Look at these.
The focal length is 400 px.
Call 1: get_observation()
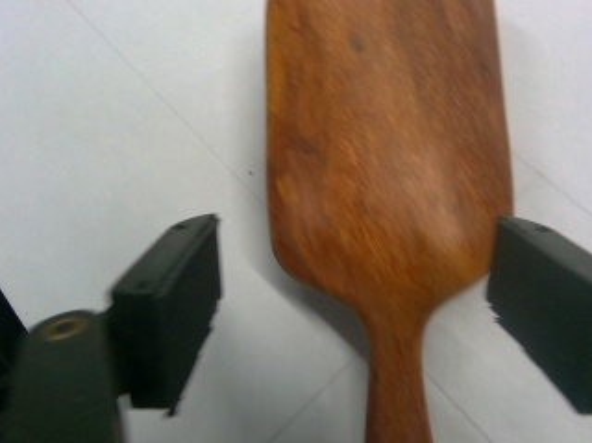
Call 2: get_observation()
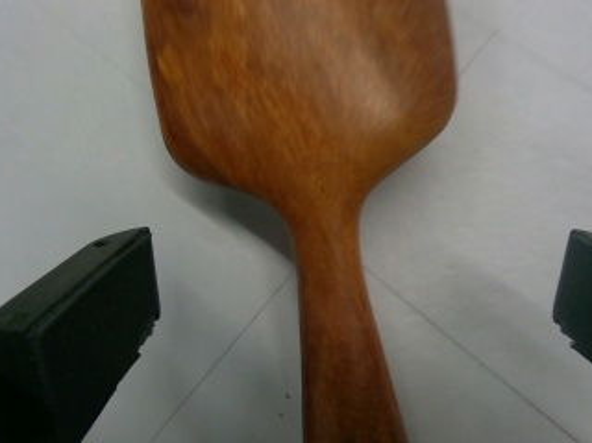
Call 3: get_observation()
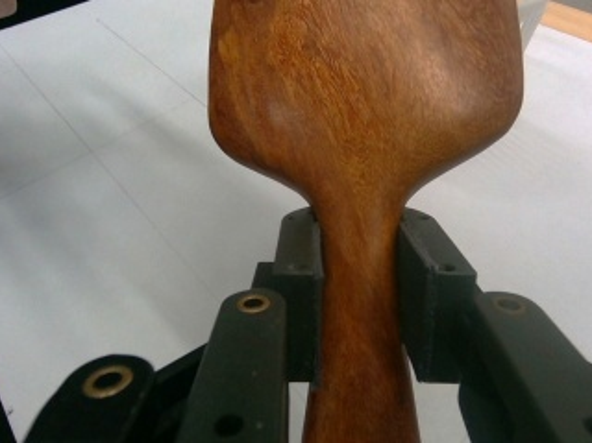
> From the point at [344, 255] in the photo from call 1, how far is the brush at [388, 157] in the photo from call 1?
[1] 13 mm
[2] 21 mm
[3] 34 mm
3
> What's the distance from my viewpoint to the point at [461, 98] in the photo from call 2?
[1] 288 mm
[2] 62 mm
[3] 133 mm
3
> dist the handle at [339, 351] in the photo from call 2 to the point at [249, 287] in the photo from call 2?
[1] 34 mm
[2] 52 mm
2
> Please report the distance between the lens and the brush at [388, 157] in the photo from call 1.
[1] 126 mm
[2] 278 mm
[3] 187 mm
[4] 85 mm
1
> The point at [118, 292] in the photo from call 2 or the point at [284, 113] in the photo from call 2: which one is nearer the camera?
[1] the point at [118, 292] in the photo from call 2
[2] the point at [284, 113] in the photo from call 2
1
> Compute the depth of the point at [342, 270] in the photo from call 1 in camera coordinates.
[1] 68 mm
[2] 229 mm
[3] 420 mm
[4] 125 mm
4
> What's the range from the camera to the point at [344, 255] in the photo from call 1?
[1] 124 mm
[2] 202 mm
1
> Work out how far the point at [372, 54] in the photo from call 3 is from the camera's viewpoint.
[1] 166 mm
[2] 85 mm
2
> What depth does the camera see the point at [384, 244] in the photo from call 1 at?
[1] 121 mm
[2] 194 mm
1
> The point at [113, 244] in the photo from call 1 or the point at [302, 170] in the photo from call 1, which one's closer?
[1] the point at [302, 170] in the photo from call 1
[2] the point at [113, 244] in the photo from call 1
1
